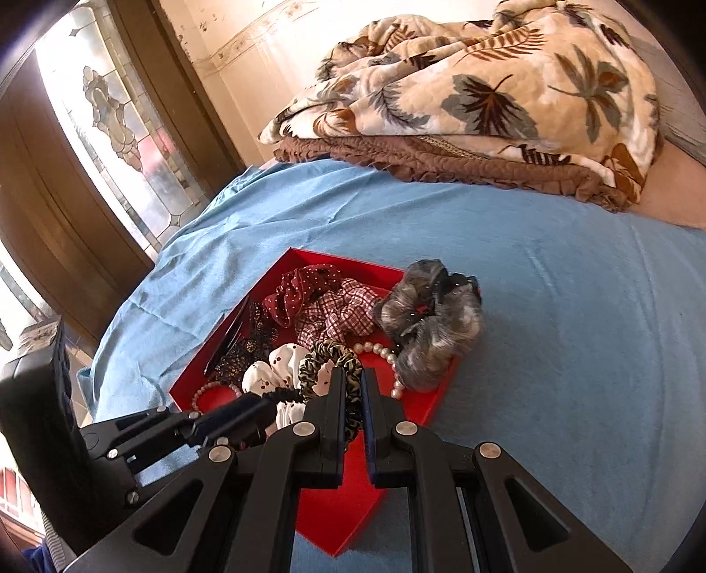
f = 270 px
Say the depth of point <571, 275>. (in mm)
223 mm
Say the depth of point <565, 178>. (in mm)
288 mm
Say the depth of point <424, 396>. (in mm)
199 mm
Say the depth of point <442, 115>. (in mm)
315 mm
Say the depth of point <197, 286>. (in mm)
415 mm
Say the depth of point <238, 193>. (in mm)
567 mm
